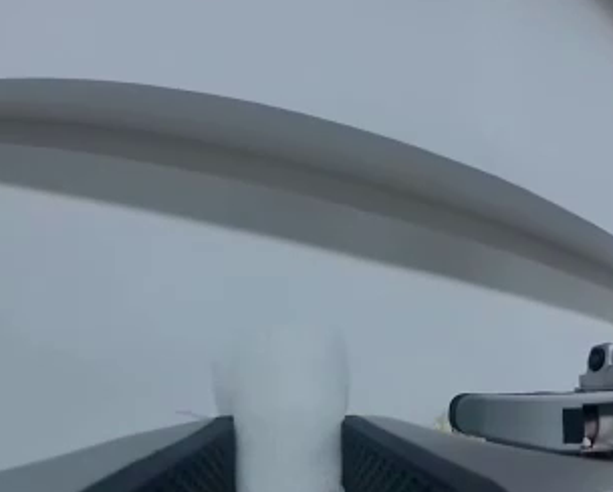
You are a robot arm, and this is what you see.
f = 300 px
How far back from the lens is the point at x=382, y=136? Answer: roughly 477 mm
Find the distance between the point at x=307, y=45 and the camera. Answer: roughly 489 mm
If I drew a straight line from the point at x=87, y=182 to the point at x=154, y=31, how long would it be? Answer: roughly 325 mm
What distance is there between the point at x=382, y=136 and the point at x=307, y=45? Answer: roughly 211 mm
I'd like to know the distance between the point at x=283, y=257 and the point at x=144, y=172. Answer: roughly 334 mm
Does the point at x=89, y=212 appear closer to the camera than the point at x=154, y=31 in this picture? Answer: no
